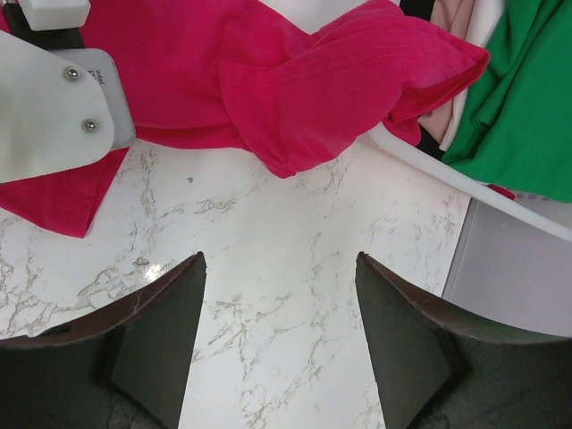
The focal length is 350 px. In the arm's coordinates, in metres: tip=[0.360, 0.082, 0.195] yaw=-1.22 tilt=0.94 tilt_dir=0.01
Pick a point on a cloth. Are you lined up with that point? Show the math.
Cloth: pixel (511, 143)
Where the gripper would land if lowered straight down: (198, 238)
Error right in the image ≈ 0.245 m
Error up in the image ≈ 0.082 m
Image right, in the arm's axes = (cos(yaw), sin(yaw)) = (cos(-1.22), sin(-1.22)) = (0.344, -0.939)
Image up, in the arm's axes = (-sin(yaw), cos(yaw)) = (0.939, 0.344)
Move = error right × image right + error up × image up = 0.245 × (0.344, -0.939) + 0.082 × (0.939, 0.344) = (0.161, -0.202) m
Target = tip + move = (0.360, 0.082) + (0.161, -0.202) = (0.521, -0.120) m
Length of the move = √(0.161² + (-0.202)²) = 0.258 m
Lined up (within 0.02 m)? 0.258 ≥ 0.02, so no
